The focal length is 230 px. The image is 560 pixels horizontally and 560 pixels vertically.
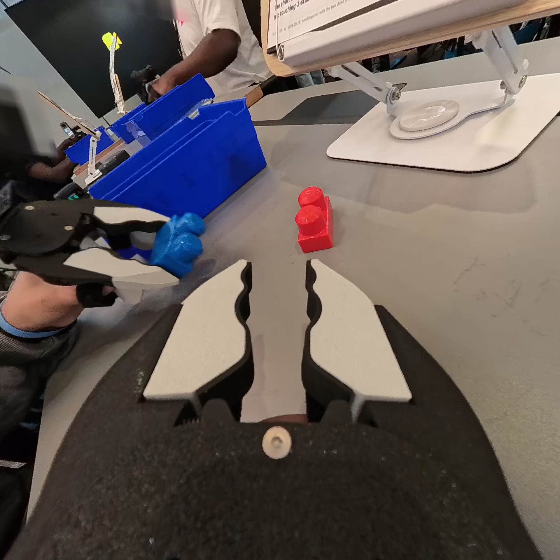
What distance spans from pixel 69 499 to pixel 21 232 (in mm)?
260

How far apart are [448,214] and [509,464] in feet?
0.578

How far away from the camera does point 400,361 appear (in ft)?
0.233

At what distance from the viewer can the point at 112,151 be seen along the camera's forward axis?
1.484 metres

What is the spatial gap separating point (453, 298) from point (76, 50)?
4267mm

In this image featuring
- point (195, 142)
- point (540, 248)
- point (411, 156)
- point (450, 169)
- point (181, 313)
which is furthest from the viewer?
point (195, 142)

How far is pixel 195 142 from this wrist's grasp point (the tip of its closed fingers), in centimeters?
29.1

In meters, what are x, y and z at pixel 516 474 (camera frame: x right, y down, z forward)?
(0.107, 0.088, 0.106)

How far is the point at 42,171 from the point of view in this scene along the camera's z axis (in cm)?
161.7

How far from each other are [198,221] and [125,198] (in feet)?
0.471

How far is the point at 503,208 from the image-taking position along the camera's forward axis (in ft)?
0.611

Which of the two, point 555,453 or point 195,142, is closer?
point 555,453

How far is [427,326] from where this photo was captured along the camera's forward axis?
15.8 centimetres

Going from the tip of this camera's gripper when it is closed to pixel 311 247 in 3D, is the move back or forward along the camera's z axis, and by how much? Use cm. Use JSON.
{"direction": "forward", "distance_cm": 9.7}

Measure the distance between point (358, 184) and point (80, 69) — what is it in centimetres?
409.2

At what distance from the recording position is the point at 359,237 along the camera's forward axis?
0.757 ft

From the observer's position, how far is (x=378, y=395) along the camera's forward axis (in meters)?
0.062

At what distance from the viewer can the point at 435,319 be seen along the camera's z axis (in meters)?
0.158

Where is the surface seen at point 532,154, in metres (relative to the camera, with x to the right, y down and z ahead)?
(0.221, -0.110, 0.206)

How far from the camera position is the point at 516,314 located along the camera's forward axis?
0.464 ft

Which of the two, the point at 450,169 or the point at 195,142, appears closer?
the point at 450,169

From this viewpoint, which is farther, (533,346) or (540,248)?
(540,248)

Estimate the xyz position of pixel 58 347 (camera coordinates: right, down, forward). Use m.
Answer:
(-0.281, 0.086, 0.298)

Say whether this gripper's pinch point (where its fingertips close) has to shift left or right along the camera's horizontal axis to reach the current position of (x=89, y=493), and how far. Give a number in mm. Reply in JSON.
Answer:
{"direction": "left", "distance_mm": 34}

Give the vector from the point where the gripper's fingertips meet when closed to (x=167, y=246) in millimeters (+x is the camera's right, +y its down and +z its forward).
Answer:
(-111, -24, 89)

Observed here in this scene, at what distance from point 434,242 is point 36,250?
1.099ft

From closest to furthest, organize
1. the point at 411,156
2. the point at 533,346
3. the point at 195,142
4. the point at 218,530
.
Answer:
the point at 218,530 → the point at 533,346 → the point at 411,156 → the point at 195,142
